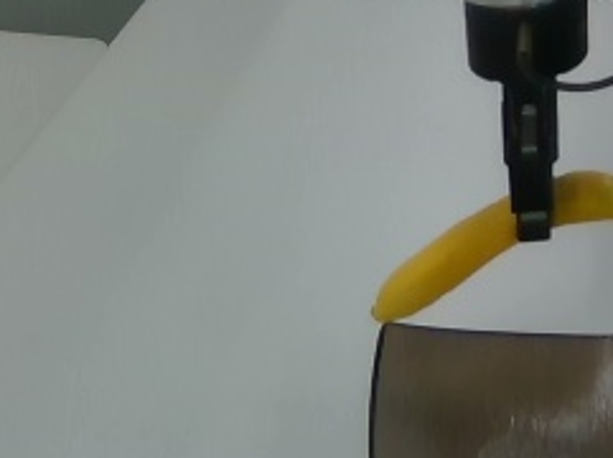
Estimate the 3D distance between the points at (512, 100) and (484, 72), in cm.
2.5
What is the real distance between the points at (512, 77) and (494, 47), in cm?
2.3
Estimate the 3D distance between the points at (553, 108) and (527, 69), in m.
0.04
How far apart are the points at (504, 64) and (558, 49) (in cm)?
3.3
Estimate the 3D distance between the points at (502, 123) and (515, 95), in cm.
3.4
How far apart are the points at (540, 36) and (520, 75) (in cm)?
2.8
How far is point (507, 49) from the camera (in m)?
0.97
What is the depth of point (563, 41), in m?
0.97
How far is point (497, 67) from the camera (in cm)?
98.5
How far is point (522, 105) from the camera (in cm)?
99.3
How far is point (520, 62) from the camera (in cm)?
97.6
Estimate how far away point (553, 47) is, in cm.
96.9
